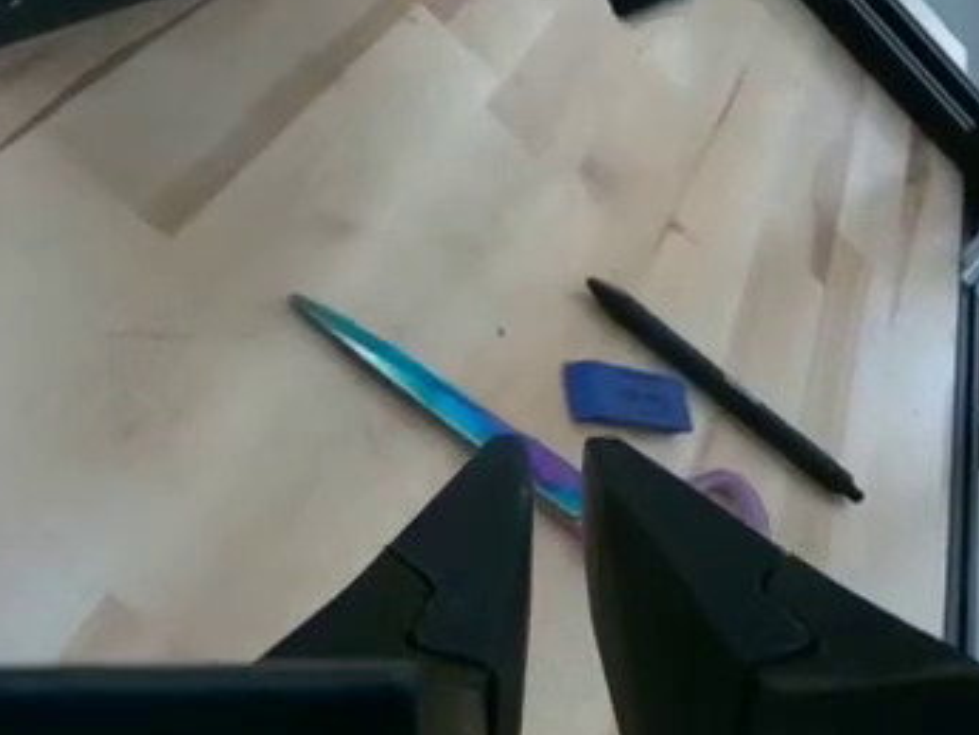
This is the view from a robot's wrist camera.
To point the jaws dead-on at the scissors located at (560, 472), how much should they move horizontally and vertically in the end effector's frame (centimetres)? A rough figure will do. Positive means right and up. [2, -9]
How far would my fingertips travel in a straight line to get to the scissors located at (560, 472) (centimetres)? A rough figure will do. 18
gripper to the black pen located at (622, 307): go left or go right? right
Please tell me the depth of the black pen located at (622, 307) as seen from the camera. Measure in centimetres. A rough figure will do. 33
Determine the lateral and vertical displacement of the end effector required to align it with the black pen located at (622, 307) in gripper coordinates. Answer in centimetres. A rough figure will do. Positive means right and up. [4, -6]
